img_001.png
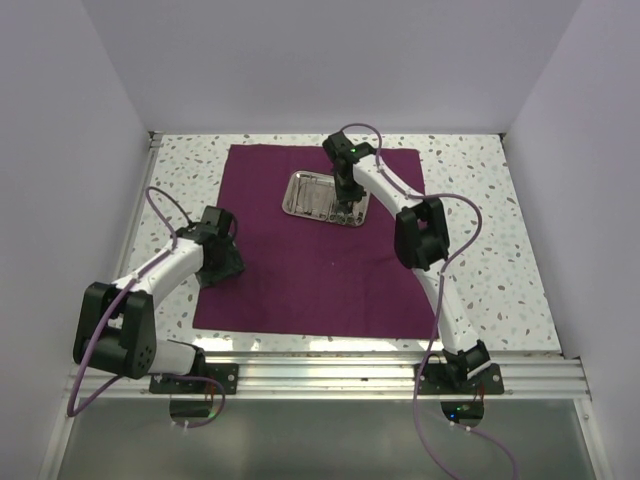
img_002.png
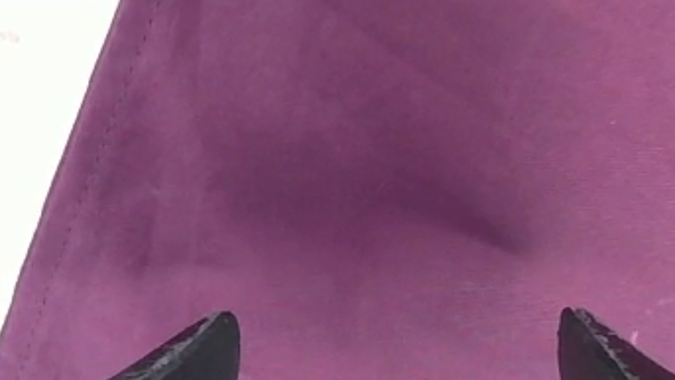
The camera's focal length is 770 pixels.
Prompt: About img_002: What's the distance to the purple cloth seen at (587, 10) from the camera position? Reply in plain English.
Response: Somewhere near 14.4 cm.

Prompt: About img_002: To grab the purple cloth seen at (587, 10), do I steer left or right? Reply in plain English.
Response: I'd say right.

